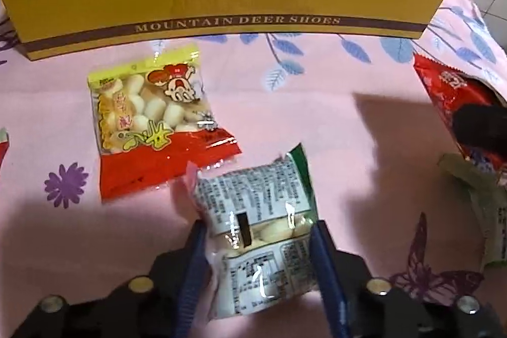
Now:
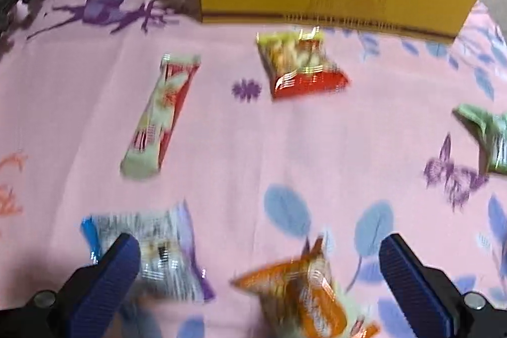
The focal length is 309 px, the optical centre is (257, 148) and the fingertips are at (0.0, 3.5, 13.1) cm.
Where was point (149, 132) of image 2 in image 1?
out of view
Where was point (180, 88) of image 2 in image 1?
out of view
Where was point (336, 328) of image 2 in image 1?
out of view
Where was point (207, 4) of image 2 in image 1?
[23, 33]
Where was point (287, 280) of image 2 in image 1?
out of view
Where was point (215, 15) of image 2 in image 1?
[41, 45]
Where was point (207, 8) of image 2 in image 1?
[25, 39]
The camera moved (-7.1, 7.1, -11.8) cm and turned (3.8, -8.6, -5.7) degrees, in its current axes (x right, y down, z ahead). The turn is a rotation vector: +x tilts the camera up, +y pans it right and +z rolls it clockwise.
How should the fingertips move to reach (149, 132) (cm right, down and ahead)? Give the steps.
Match in image 1: out of view, so can't triangulate
Depth by eye ≈ 22.1 cm
Right of the camera ≈ -8.0 cm
Down from the camera ≈ -1.2 cm
Offset = (right, down, depth) − fingertips = (-8.0, -1.2, 22.1) − (0.0, 3.5, 13.1) = (-8.0, -4.7, 9.0) cm
Between the fingers? no
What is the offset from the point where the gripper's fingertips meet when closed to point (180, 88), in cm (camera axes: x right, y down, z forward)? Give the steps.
Match in image 1: out of view, so can't triangulate
Depth by eye ≈ 25.0 cm
Right of the camera ≈ -6.4 cm
Down from the camera ≈ -5.1 cm
Offset = (right, down, depth) − fingertips = (-6.4, -5.1, 25.0) − (0.0, 3.5, 13.1) = (-6.4, -8.6, 11.9) cm
Between the fingers? no
